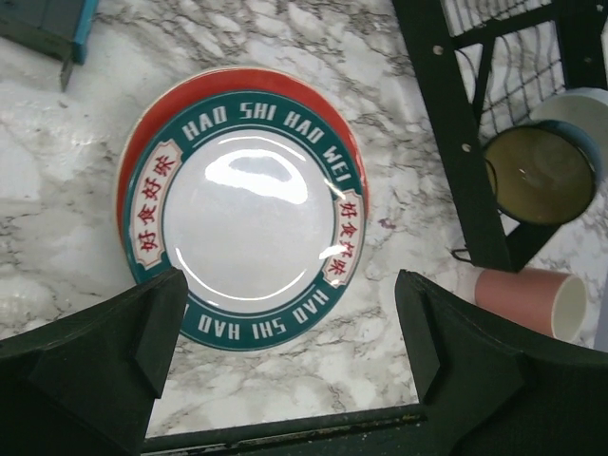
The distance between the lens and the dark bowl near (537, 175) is 42.6 centimetres.
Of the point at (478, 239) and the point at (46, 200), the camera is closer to the point at (46, 200).
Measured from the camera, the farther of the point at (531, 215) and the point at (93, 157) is the point at (531, 215).
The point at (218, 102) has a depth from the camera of 26.2 centimetres.
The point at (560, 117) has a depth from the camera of 43.5 centimetres.
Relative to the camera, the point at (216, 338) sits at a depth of 27.8 centimetres.
